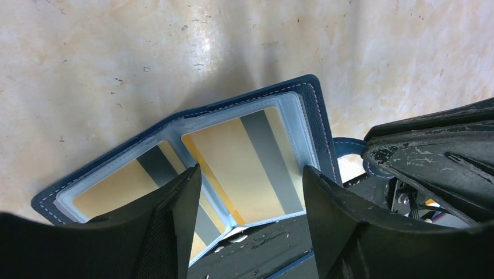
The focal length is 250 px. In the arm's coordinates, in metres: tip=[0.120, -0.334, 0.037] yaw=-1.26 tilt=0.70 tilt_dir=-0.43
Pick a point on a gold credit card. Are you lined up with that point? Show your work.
Gold credit card: pixel (240, 149)
Going straight down, the gripper lands at: (251, 172)
Error right in the image ≈ -0.011 m
Error up in the image ≈ 0.019 m
Image right, in the arm's axes = (cos(yaw), sin(yaw)) = (cos(-1.26), sin(-1.26)) = (0.306, -0.952)
Image up, in the arm's axes = (-sin(yaw), cos(yaw)) = (0.952, 0.306)
Move = error right × image right + error up × image up = -0.011 × (0.306, -0.952) + 0.019 × (0.952, 0.306) = (0.015, 0.016) m
Goal = tip + move = (0.120, -0.334) + (0.015, 0.016) = (0.135, -0.318) m
Distance to move = √(0.015² + 0.016²) = 0.022 m
Lined up (within 0.02 m)? 0.022 ≥ 0.02, so no
